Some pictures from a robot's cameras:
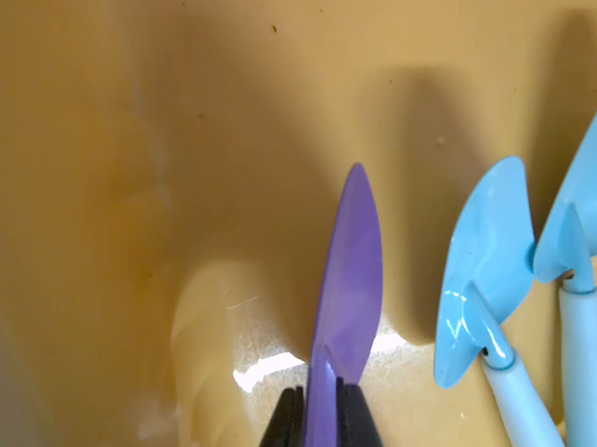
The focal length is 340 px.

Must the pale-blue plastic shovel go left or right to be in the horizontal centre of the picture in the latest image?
left
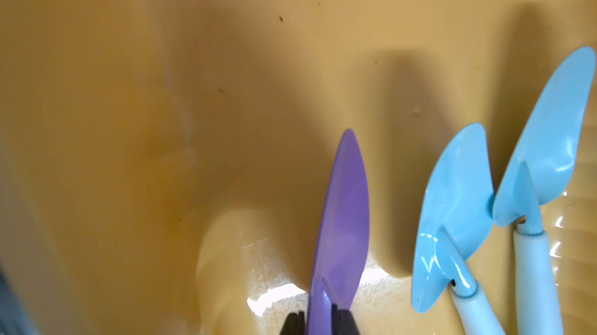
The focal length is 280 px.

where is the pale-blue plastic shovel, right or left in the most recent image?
right
